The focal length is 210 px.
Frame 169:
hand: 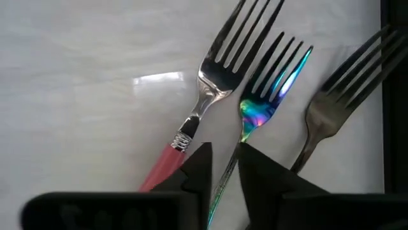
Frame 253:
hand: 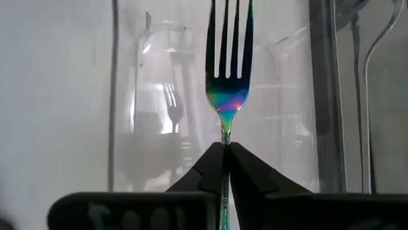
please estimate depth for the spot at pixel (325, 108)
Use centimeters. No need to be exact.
Depth: 25 centimeters.
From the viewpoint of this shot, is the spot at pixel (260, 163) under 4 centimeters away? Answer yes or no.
No.
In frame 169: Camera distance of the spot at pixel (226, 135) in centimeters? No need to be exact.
About 13 centimeters from the camera.
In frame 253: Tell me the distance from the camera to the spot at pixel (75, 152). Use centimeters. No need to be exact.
Looks like 16 centimeters.
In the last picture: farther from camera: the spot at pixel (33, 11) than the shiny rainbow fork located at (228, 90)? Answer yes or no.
Yes.
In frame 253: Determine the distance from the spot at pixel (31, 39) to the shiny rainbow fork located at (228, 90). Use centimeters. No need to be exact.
Just about 16 centimeters.
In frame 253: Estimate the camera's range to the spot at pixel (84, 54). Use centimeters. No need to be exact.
Roughly 17 centimeters.
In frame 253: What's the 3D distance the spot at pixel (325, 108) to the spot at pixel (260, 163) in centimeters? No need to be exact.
Looks like 21 centimeters.
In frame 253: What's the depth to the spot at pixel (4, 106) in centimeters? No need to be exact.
Approximately 15 centimeters.
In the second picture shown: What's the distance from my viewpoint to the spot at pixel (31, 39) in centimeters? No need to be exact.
Close to 16 centimeters.
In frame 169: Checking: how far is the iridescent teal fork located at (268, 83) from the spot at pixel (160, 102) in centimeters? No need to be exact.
7 centimeters or so.
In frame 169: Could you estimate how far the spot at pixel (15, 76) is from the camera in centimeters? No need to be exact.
Around 13 centimeters.
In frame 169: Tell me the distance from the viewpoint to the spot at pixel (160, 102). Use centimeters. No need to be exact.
About 13 centimeters from the camera.
